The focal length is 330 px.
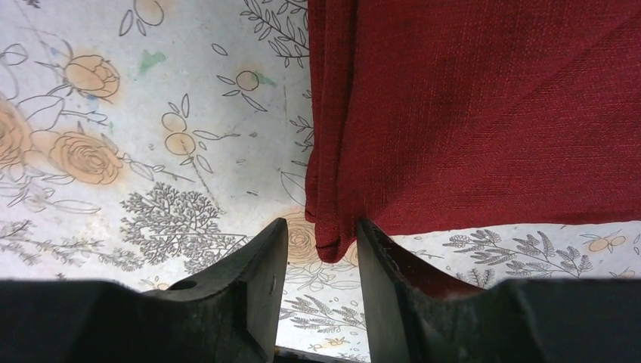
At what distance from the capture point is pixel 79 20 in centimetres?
11.1

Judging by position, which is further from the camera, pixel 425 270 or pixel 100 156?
pixel 100 156

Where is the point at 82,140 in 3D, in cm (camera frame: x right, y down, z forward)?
(-10.2, -1.9, 13.7)

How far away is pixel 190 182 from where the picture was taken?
0.152 metres

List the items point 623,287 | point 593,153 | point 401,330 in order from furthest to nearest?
point 593,153, point 401,330, point 623,287

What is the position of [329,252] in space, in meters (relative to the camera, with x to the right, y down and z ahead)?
(0.003, 0.034, 0.166)

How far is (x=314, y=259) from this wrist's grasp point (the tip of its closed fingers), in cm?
4.6

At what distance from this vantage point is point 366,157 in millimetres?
137

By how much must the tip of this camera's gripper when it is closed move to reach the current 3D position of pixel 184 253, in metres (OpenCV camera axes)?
(-0.076, 0.019, 0.030)

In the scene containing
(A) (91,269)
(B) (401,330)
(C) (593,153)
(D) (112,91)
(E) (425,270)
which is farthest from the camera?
(A) (91,269)

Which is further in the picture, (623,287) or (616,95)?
(616,95)

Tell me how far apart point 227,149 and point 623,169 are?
188 millimetres

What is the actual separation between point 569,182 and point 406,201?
83 mm

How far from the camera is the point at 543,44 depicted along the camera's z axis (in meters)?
0.114

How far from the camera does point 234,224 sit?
170mm

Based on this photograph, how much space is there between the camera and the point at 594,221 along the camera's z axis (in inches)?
7.00

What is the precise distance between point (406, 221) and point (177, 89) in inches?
4.73

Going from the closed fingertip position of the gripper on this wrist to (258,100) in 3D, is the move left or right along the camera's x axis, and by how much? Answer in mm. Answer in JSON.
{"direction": "left", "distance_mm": 25}

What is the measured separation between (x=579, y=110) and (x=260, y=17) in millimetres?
135

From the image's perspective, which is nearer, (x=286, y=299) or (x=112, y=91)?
(x=112, y=91)

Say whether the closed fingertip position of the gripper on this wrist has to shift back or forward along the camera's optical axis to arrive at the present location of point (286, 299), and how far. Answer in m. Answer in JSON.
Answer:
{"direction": "forward", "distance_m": 0.060}

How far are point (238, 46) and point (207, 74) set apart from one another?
1.7 centimetres

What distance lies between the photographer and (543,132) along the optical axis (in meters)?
0.142

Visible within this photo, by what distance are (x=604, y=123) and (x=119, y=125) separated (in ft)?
0.680

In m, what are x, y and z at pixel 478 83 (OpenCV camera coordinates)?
(0.058, -0.038, 0.122)

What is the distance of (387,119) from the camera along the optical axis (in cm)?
12.9

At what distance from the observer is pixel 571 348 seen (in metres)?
0.029
